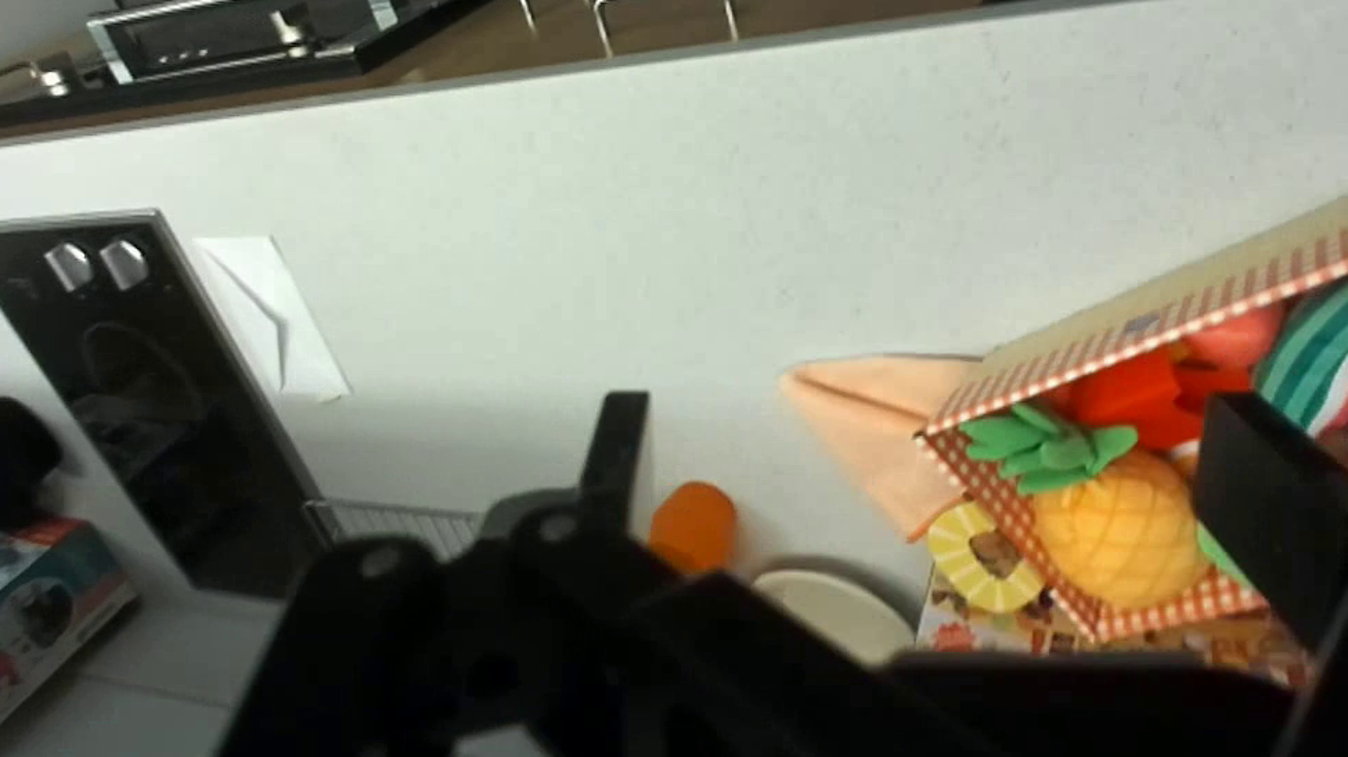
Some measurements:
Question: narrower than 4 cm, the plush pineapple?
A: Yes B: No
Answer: B

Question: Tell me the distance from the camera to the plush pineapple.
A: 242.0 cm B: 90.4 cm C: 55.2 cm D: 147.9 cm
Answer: C

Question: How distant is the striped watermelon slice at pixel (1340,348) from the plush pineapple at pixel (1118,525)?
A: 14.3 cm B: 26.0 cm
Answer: A

